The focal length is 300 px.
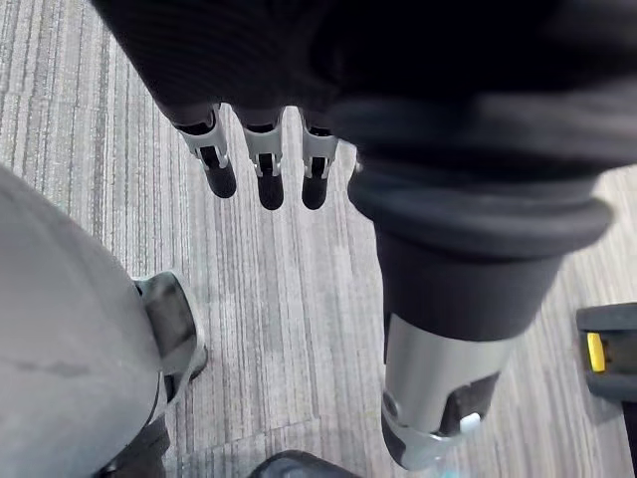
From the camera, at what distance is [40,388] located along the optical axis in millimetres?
83

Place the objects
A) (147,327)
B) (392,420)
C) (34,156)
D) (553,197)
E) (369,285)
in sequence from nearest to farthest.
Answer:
(553,197) → (392,420) → (147,327) → (34,156) → (369,285)

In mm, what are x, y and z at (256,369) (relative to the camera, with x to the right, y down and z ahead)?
(-100, 173, 434)

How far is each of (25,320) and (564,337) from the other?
126.4cm

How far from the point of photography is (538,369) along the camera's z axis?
0.847 m

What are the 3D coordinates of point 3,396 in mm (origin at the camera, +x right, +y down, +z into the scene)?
(-82, 38, 75)

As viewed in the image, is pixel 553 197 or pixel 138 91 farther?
pixel 138 91

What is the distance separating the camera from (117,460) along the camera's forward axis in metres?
0.184

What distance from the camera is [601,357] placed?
0.991 metres

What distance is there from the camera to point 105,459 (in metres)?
0.122

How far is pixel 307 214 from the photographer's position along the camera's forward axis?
541 mm

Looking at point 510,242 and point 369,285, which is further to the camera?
point 369,285

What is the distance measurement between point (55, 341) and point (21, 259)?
2.4cm

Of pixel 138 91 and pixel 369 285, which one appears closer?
pixel 138 91

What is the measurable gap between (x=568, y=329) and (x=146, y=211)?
1251 millimetres

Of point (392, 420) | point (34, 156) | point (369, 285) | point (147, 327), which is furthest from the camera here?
point (369, 285)

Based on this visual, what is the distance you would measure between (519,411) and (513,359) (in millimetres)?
122

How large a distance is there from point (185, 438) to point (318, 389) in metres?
0.190

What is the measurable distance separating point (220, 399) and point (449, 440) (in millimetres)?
385

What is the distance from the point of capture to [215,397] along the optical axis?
400 millimetres

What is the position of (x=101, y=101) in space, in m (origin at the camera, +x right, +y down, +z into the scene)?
(-0.300, -0.197, 0.403)

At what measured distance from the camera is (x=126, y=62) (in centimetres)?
43.1

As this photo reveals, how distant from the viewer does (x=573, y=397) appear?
920 mm
